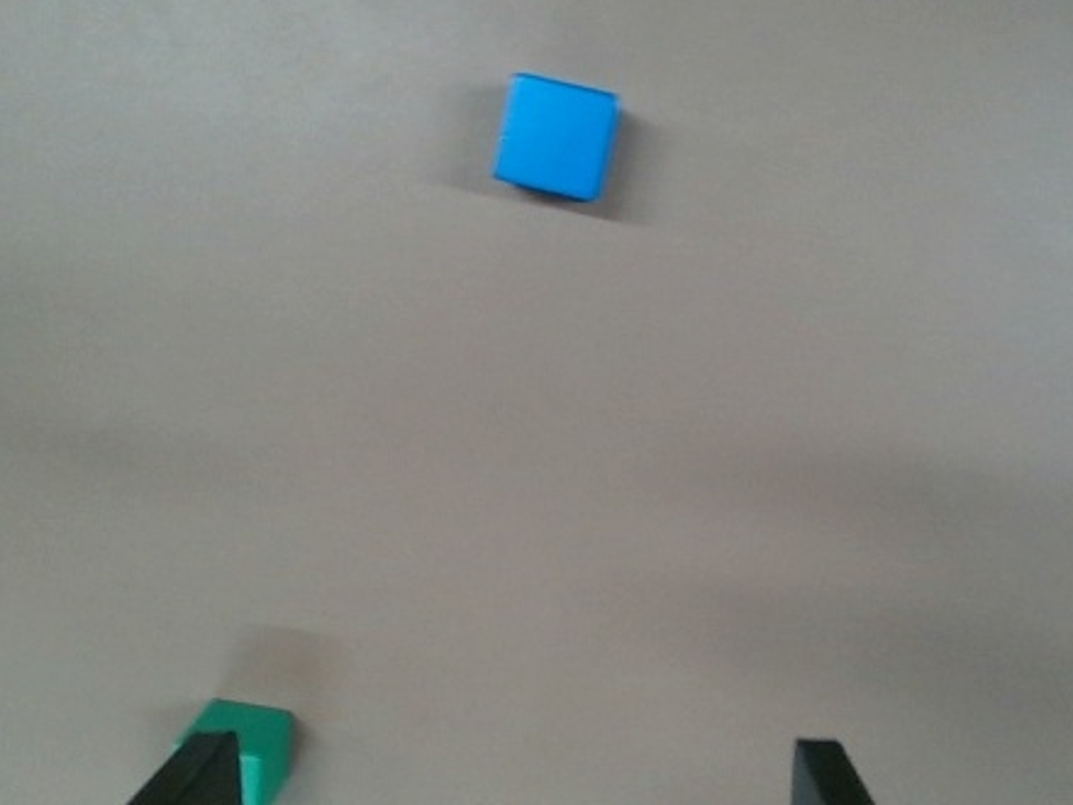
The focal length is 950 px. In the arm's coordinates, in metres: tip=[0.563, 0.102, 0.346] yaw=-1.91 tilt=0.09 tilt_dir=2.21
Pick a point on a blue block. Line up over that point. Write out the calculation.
Blue block: at (559, 132)
Going straight down, the gripper lands at: (595, 405)
Error right in the image ≈ -0.013 m
Error up in the image ≈ 0.136 m
Image right, in the arm's axes = (cos(yaw), sin(yaw)) = (cos(-1.91), sin(-1.91)) = (-0.333, -0.943)
Image up, in the arm's axes = (-sin(yaw), cos(yaw)) = (0.943, -0.333)
Move = error right × image right + error up × image up = -0.013 × (-0.333, -0.943) + 0.136 × (0.943, -0.333) = (0.133, -0.033) m
Goal = tip + move = (0.563, 0.102) + (0.133, -0.033) = (0.696, 0.069) m
Distance to move = √(0.133² + (-0.033)²) = 0.137 m
Already lined up (within 0.02 m)? 0.137 ≥ 0.02, so no
